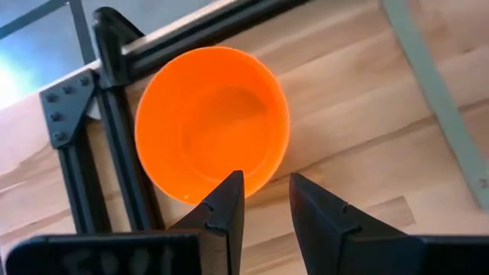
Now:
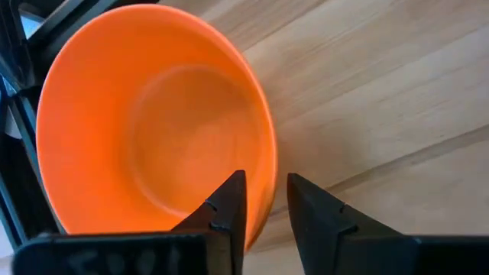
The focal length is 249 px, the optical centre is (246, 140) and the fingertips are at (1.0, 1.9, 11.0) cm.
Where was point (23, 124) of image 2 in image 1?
[104, 109]
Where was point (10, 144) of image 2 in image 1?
[87, 122]
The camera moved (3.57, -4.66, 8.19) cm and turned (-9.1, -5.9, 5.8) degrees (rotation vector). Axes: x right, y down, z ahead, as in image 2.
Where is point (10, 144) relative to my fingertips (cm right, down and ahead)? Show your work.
In image 1: (87, 122)
Lens distortion: small
Without the rotation = (87, 122) rotated by (9.1, 5.9, -5.8) degrees = (116, 98)
Disparity in x = 116 - 10 = 106 px
Pixels from centre = 116 - 246 = -130 px
Depth = (focal length * move right - pixels from centre * move ahead) / disparity = (249 * 3.57 - (-130) * 8.19) / 106 = (888.93 - (-1064.7)) / 106 = 1953.63 / 106 = 18.4 cm
Right of the camera ≈ -17.7 cm
Down from the camera ≈ 0.3 cm
Offset = (right, down, depth) - fingertips = (-17.7, 0.3, 18.4) - (1.0, 1.9, 11.0) = (-18.7, -1.6, 7.4) cm
If I closed now, would that point be between the fingertips? no
